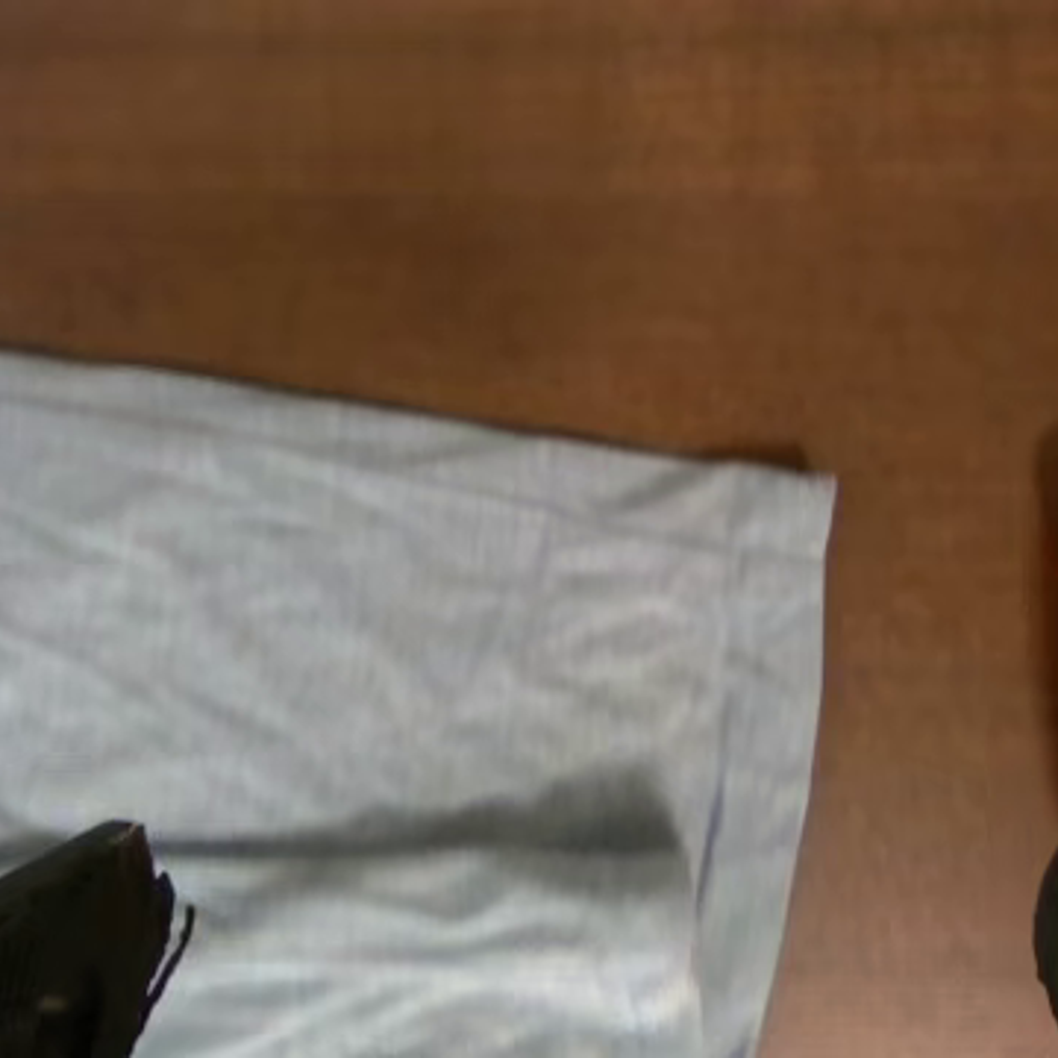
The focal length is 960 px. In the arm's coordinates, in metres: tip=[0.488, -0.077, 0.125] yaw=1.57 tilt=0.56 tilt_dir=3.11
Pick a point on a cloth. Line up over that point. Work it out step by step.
Cloth: pixel (395, 648)
Spot straight below the gripper: (590, 748)
Offset right in the picture: about -0.047 m
Offset up in the picture: about 0.023 m
Picture right, in the arm's axes = (cos(yaw), sin(yaw)) = (cos(1.57), sin(1.57)) = (0.001, 1.000)
Picture up, in the arm's axes = (-sin(yaw), cos(yaw)) = (-1.000, 0.001)
Move = offset right * picture right + offset up * picture up = -0.047 * (0.001, 1.000) + 0.023 * (-1.000, 0.001) = (-0.023, -0.047) m
Target = tip + move = (0.488, -0.077) + (-0.023, -0.047) = (0.465, -0.124) m
Distance to move = sqrt((-0.023)^2 + (-0.047)^2) = 0.052 m
Lined up to begin with (within 0.02 m)? 0.052 >= 0.02, so no
